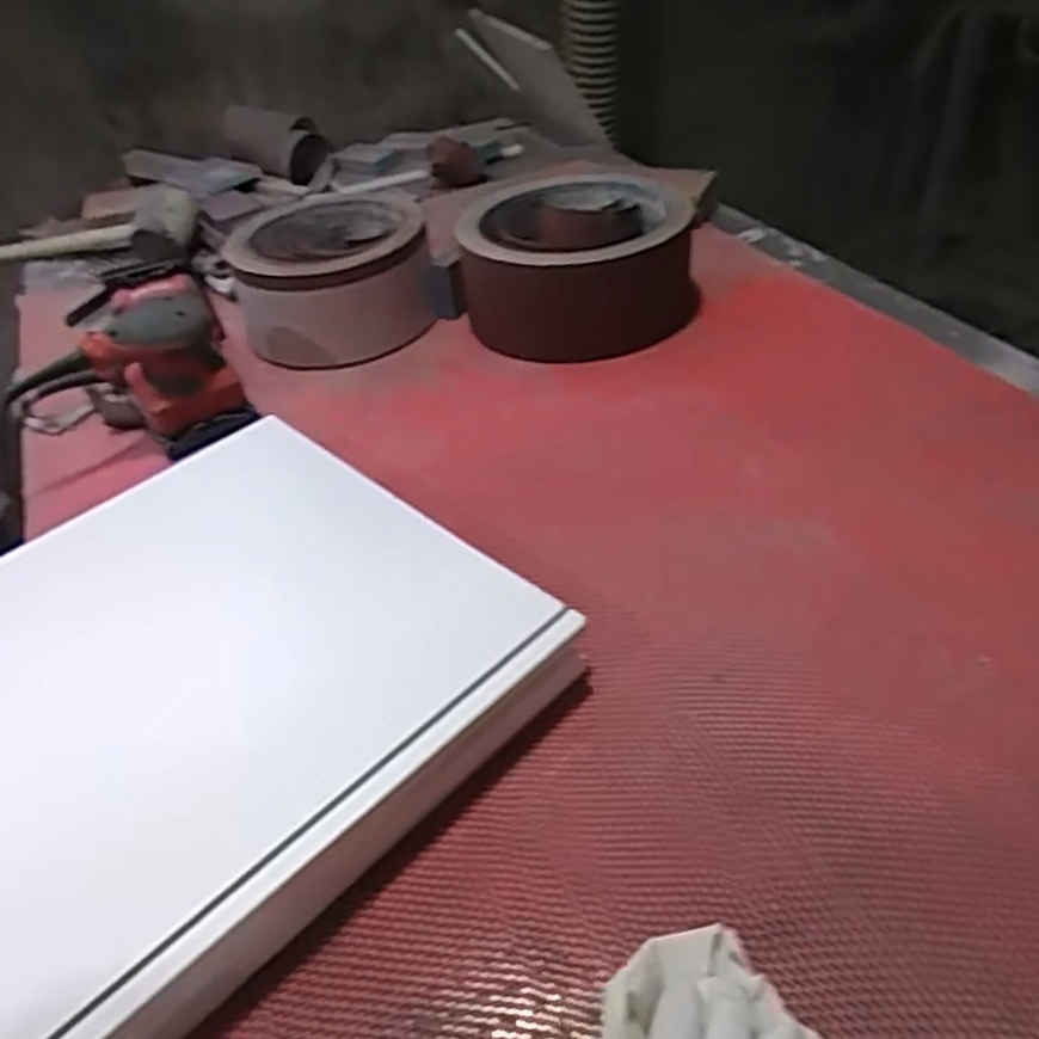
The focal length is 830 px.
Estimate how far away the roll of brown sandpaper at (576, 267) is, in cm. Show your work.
Edges: (460, 267), (691, 267)
True size ≈ 28.3 cm
Size in pixels = 691 − 460 = 231 px
Distance = focal length × true size / size in pixels = 830 × 28.3 / 231 = 101.7 cm
